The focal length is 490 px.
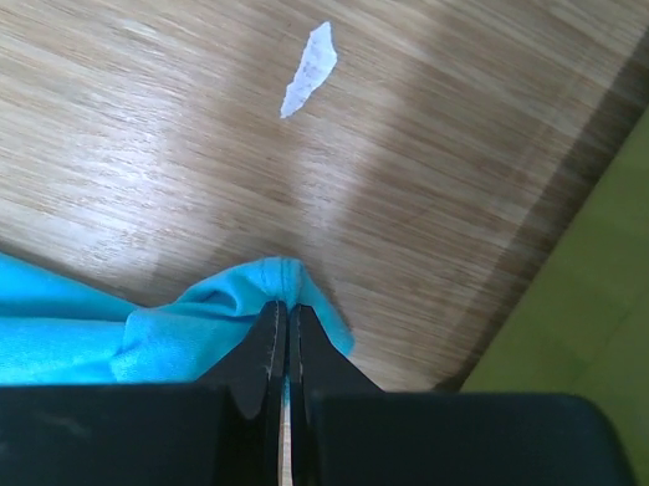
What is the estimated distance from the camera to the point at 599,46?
0.16m

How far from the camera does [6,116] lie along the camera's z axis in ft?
0.44

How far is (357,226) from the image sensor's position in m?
0.17

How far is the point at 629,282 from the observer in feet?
0.41

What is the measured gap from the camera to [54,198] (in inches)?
5.68

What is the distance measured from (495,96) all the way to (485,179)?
0.089ft

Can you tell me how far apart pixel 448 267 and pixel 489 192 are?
3.0 cm

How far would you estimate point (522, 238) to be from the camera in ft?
0.59

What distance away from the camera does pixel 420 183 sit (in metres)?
0.17

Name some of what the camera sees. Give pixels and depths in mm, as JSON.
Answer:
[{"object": "white scrap", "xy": [308, 70], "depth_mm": 145}]

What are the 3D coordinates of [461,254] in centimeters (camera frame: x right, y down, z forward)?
(4.9, 0.4, 17.7)

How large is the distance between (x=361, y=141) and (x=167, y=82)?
61mm

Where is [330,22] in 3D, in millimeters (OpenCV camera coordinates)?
(2, -63, 142)

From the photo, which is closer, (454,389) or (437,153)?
(437,153)

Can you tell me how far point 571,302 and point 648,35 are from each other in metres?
0.09

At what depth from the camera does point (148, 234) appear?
0.15 m

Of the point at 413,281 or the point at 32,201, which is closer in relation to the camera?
the point at 32,201

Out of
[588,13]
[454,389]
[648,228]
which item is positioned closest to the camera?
[648,228]
